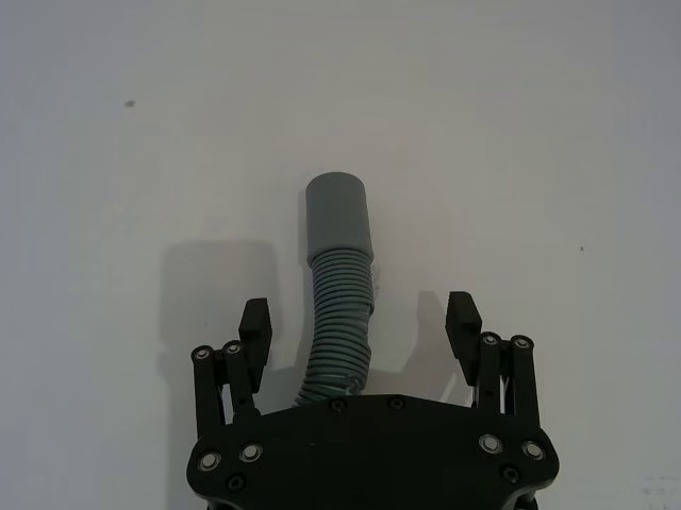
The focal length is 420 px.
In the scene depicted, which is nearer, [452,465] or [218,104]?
[452,465]

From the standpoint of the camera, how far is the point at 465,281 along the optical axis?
0.20m

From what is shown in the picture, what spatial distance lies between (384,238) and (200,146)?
0.11 metres

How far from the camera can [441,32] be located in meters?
0.27

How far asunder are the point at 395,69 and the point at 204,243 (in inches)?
6.04

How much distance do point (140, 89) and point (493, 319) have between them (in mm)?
225

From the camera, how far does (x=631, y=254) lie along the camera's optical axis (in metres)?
0.21

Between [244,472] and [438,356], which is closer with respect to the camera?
[244,472]

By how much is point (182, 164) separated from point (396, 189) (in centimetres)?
11.2

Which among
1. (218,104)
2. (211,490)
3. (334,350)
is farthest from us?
(218,104)

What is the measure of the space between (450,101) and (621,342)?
0.510ft

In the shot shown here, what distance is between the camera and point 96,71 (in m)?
0.24

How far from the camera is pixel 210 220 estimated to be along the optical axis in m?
0.21

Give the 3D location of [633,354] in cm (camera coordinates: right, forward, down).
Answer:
(13.2, 18.7, 4.5)

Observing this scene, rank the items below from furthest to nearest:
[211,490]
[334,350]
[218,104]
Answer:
[218,104] → [334,350] → [211,490]

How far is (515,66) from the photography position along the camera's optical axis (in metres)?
0.26

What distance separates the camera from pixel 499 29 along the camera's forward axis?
27.2 cm

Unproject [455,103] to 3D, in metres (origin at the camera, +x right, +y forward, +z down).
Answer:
(0.066, 0.244, -0.088)

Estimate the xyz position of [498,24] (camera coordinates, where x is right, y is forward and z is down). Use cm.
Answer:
(10.3, 27.3, -15.1)

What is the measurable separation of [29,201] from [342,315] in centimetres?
16.2

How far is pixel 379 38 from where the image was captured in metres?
0.26

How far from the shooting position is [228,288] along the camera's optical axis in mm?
193

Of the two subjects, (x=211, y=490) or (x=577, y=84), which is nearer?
(x=211, y=490)
